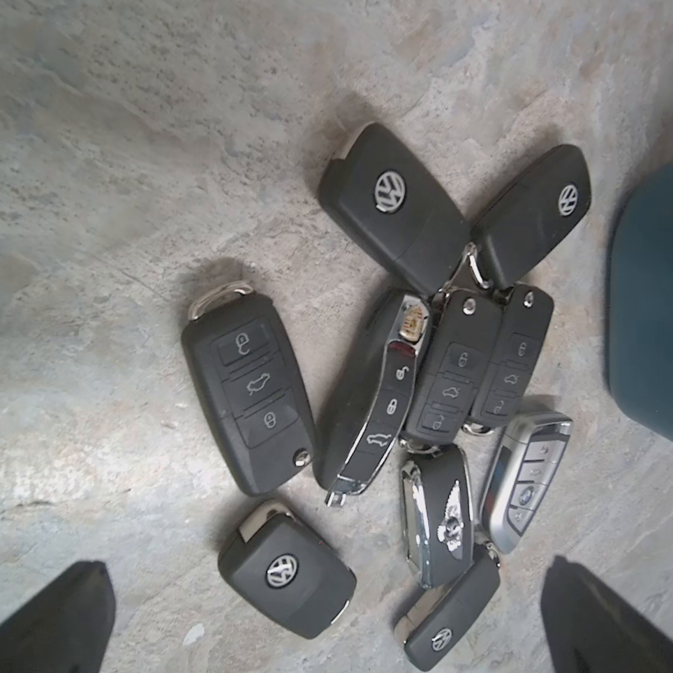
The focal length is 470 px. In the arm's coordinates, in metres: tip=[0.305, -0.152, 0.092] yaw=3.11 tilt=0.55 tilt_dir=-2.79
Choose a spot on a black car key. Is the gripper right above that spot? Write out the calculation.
Black car key: pixel (237, 346)
Spot straight below the gripper: (227, 431)
Error right in the picture ≈ 0.004 m
Error up in the picture ≈ 0.025 m
Picture right, in the arm's axes = (cos(yaw), sin(yaw)) = (cos(3.11), sin(3.11)) = (-1.000, 0.032)
Picture up, in the arm's axes = (-sin(yaw), cos(yaw)) = (-0.032, -1.000)
Move = error right × picture right + error up × picture up = 0.004 × (-1.000, 0.032) + 0.025 × (-0.032, -1.000) = (-0.005, -0.025) m
Goal = tip + move = (0.305, -0.152) + (-0.005, -0.025) = (0.300, -0.177) m
Distance to move = √((-0.005)² + (-0.025)²) = 0.025 m
Lined up (within 0.02 m)? 0.025 ≥ 0.02, so no
